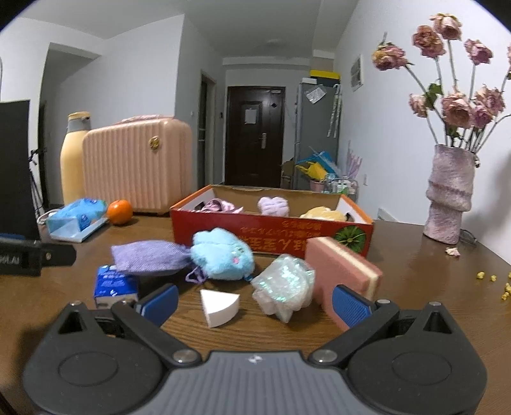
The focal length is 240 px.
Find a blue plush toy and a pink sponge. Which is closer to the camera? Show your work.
Blue plush toy: at (224, 257), depth ≈ 29.2 cm
Pink sponge: at (336, 264), depth ≈ 22.9 cm
Comparison: 22.9 < 29.2
Closer: pink sponge
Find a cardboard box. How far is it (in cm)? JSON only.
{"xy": [267, 234], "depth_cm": 36.7}
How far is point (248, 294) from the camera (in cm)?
28.6
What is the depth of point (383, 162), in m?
1.413
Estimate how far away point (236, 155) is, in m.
4.766
